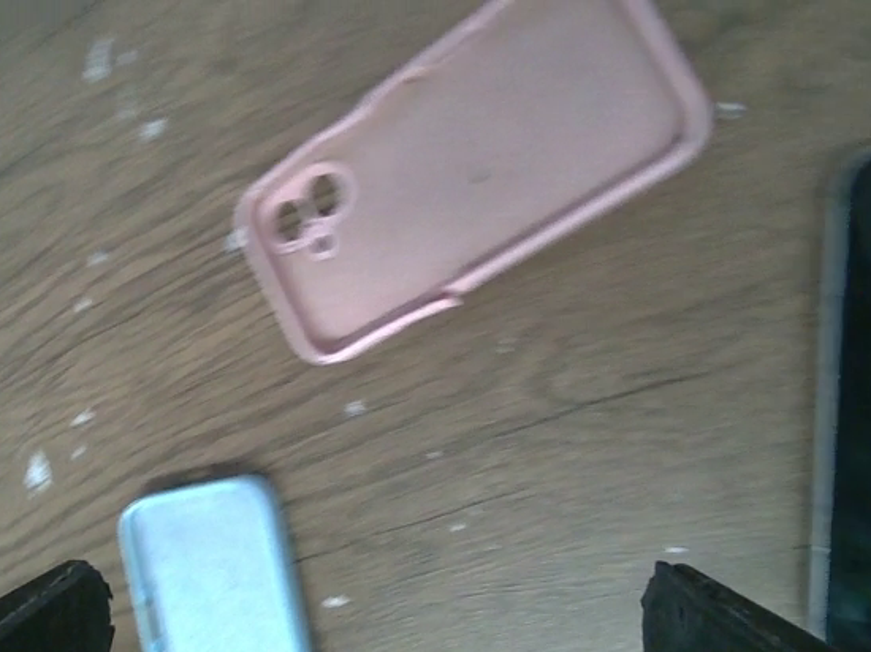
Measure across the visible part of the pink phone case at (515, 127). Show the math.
Physical span: about 16.3 cm
Endpoints: (260, 283), (668, 34)
Span in pixels = sqrt((668 - 260)^2 + (283 - 34)^2) = 478 px
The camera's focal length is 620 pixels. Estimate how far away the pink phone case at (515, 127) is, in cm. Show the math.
Distance = focal length * physical span / span in pixels = 620 * 16.3 / 478 = 21.1 cm
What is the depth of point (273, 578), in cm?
25.0
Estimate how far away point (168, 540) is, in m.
0.269
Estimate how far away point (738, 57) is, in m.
0.183
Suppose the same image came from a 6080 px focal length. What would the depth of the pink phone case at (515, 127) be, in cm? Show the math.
Distance = focal length * physical span / span in pixels = 6080 * 16.3 / 478 = 207.3 cm
